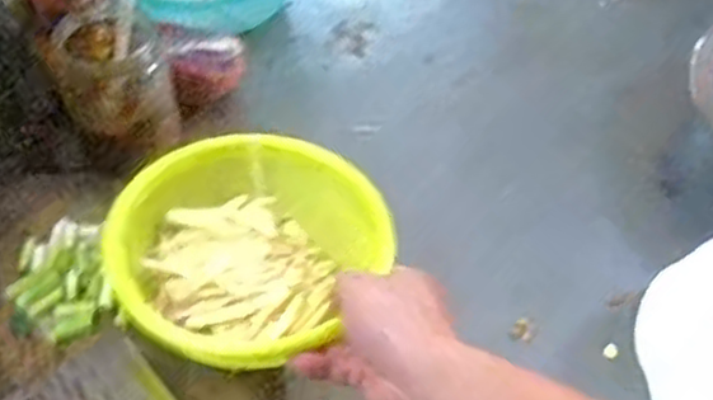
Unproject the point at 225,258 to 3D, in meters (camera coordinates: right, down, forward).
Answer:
(-0.089, 0.040, 0.626)

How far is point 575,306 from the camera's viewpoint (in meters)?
0.778

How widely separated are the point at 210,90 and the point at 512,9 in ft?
0.989

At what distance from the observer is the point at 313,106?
84.0cm

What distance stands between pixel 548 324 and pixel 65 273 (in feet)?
1.282

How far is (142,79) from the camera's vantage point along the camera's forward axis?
70.7cm

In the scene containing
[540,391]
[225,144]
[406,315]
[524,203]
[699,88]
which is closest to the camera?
[540,391]

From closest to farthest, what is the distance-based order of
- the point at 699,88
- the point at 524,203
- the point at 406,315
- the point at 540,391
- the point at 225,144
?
1. the point at 540,391
2. the point at 406,315
3. the point at 225,144
4. the point at 699,88
5. the point at 524,203

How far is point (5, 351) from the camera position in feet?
2.053

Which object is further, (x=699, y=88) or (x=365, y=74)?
(x=365, y=74)

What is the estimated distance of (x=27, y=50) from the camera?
0.696 metres

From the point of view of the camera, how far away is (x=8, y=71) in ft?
2.227

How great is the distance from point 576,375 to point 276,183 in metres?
0.259

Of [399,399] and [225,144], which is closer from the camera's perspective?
[399,399]

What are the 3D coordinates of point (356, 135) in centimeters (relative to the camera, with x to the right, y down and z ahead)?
(0.0, -5.9, 83.5)

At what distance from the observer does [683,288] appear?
70.7 cm

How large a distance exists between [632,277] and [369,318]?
350 millimetres

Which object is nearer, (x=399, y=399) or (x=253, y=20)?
(x=399, y=399)

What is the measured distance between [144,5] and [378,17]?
0.745 feet

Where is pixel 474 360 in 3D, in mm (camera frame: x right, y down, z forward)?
(59, 80, 470)

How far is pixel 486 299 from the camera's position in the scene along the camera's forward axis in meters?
0.802

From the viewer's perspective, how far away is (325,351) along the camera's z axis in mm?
546

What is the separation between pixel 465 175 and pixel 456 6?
0.168 metres
